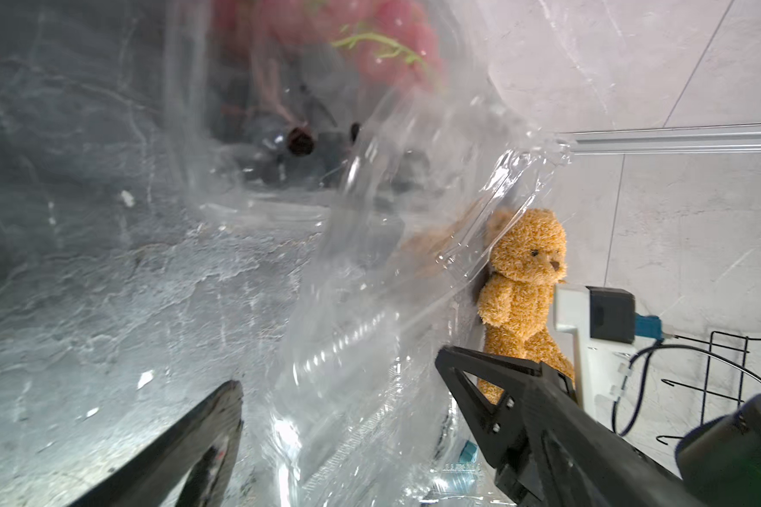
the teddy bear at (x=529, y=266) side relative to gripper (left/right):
right
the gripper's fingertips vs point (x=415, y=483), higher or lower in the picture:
higher
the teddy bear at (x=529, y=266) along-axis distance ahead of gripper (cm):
30.8
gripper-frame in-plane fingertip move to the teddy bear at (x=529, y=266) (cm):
right 21.7, down 14.7
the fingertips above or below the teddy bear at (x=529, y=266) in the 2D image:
below
